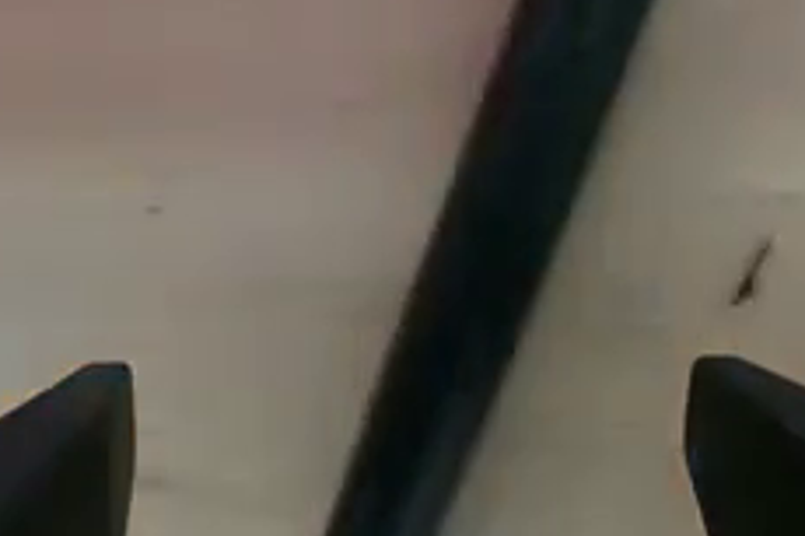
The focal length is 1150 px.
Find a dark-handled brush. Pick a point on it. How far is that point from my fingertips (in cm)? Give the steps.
Where the fingertips would meet: pixel (437, 421), depth ≈ 10.9 cm
Dark-handled brush: pixel (526, 236), depth ≈ 11.2 cm
Ahead = object depth - fingertip depth = 11.2 - 10.9 = 0.3 cm
Right of the fingertips ≈ 0.9 cm
Down from the fingertips ≈ -1.7 cm
Distance = √(ahead² + right² + down²) = √(0.3² + 0.9² + (-1.7)²) = 1.9 cm
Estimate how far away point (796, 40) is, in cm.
11.3
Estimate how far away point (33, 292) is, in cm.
13.7
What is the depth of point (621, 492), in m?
0.121
